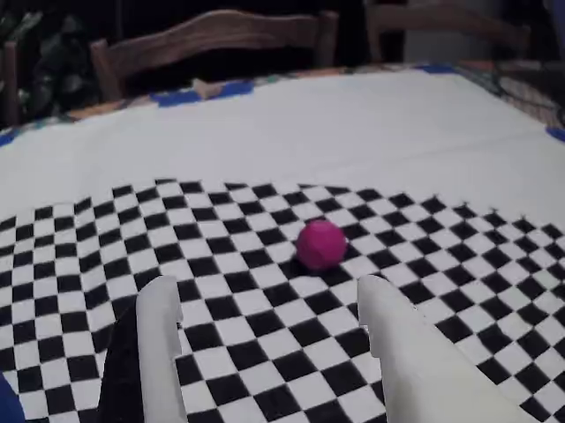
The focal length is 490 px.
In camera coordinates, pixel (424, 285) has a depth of 321 mm.
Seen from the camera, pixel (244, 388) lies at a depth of 243 mm.
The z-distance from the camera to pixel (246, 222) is 375 mm.
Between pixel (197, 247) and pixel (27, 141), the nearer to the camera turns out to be pixel (197, 247).
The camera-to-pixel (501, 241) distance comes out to 366 mm.
